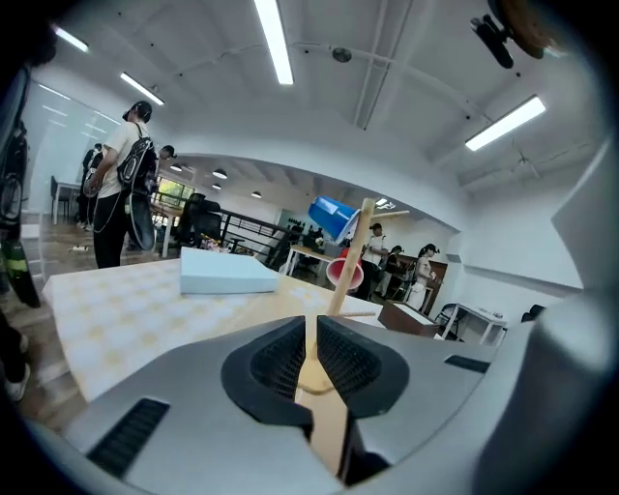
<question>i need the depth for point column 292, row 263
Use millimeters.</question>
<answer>3343 millimeters.</answer>
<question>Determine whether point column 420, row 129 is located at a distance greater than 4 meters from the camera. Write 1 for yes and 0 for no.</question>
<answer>0</answer>
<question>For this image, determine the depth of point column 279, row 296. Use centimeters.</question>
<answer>51.8 centimeters.</answer>
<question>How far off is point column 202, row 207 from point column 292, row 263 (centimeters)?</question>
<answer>214.1 centimeters.</answer>
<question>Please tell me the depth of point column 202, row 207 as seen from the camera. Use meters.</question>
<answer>1.836 meters.</answer>
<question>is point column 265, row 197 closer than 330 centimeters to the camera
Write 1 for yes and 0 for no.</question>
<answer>0</answer>
